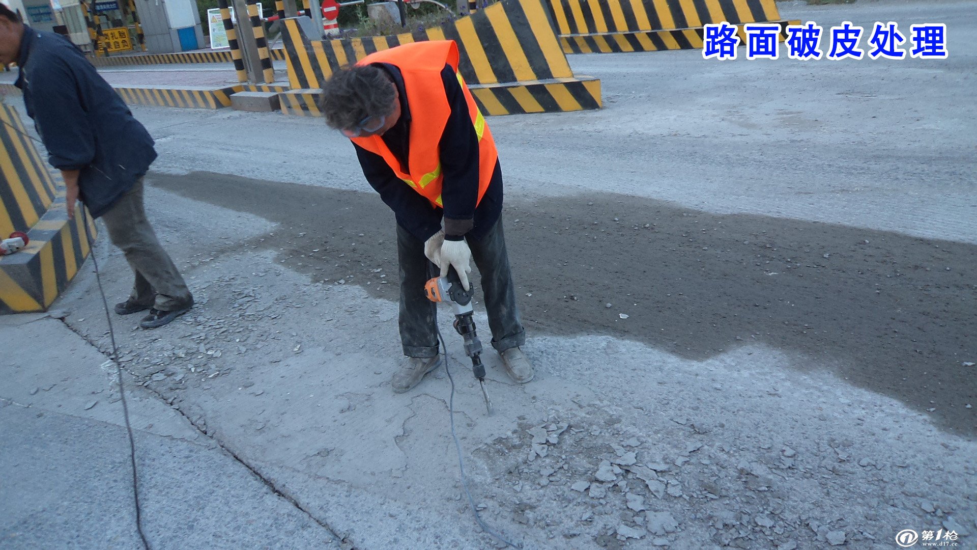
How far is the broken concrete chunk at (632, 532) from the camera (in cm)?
223.8
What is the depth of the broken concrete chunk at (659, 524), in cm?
226.0
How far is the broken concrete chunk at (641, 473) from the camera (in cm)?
246.9
